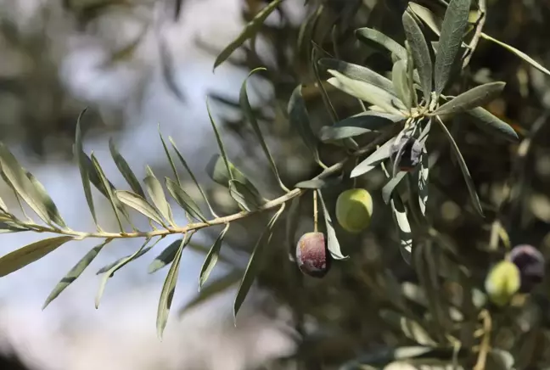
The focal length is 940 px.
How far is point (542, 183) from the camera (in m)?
0.537
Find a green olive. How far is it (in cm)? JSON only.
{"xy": [502, 283], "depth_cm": 44.8}
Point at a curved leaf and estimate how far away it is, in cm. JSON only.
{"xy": [419, 53], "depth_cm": 35.8}
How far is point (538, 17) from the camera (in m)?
0.480
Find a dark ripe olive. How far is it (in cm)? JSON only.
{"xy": [528, 266], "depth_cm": 45.4}
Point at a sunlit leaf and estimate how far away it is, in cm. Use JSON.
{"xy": [255, 261], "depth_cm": 39.6}
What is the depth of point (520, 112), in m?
0.525
